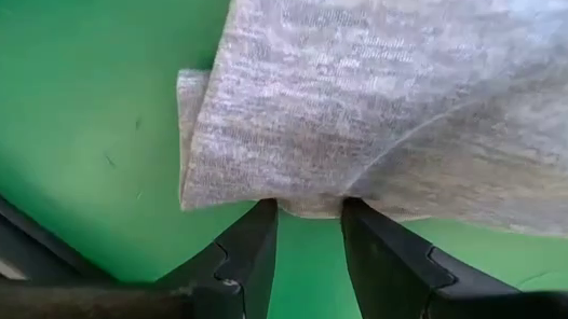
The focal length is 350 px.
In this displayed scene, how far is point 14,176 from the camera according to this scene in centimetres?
11.8

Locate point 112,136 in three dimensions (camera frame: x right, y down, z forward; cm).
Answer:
(-5.2, -0.7, 10.3)

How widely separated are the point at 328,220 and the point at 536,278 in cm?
6.8

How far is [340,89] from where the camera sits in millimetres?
90

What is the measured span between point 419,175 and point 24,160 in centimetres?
12.6

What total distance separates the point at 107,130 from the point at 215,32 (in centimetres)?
4.7

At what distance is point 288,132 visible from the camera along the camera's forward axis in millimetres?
96

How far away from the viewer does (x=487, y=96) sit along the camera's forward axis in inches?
3.41

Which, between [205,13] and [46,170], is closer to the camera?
[205,13]

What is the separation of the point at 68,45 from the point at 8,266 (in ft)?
0.281

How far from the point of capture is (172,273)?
0.205 feet

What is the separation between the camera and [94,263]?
5.50 inches

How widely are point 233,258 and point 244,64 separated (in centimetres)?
4.6

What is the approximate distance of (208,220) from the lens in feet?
0.384

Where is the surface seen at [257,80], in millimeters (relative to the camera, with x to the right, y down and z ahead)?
(-7, -20, 88)

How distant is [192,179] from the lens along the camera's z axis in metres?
0.104

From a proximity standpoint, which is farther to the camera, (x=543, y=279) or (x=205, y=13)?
(x=543, y=279)

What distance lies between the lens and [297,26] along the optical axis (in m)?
0.081

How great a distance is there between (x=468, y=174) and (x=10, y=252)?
15.3 centimetres

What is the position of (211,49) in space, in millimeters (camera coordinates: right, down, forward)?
(-18, -27, 84)
